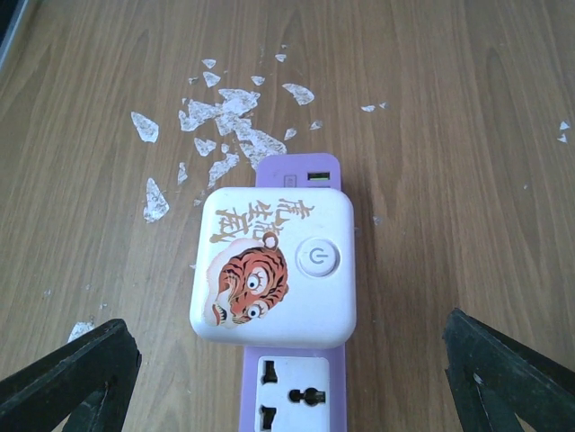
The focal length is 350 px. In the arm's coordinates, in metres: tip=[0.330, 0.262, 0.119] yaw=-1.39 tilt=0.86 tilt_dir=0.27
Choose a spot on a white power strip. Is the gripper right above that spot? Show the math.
White power strip: at (292, 387)
Spot straight below the gripper: (296, 342)
Offset right in the image: about -0.008 m
Offset up in the image: about -0.017 m
Image right, in the arm's axes = (cos(yaw), sin(yaw)) = (cos(-1.39), sin(-1.39)) = (0.180, -0.984)
Image up, in the arm's axes = (-sin(yaw), cos(yaw)) = (0.984, 0.180)
Move = offset right * image right + offset up * image up = -0.008 * (0.180, -0.984) + (-0.017) * (0.984, 0.180) = (-0.018, 0.005) m
Goal = tip + move = (0.330, 0.262) + (-0.018, 0.005) = (0.312, 0.267) m
Length of the move = sqrt((-0.018)^2 + 0.005^2) = 0.019 m
Lined up (within 0.02 m)? 0.019 < 0.02, so yes
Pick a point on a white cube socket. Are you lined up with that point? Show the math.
White cube socket: at (274, 281)
Spot straight below the gripper: (296, 342)
Offset right in the image: about -0.008 m
Offset up in the image: about 0.020 m
Image right, in the arm's axes = (cos(yaw), sin(yaw)) = (cos(-1.39), sin(-1.39)) = (0.180, -0.984)
Image up, in the arm's axes = (-sin(yaw), cos(yaw)) = (0.984, 0.180)
Move = offset right * image right + offset up * image up = -0.008 * (0.180, -0.984) + 0.020 * (0.984, 0.180) = (0.018, 0.011) m
Goal = tip + move = (0.330, 0.262) + (0.018, 0.011) = (0.348, 0.273) m
Length of the move = sqrt(0.018^2 + 0.011^2) = 0.021 m
Lined up (within 0.02 m)? 0.021 >= 0.02, so no
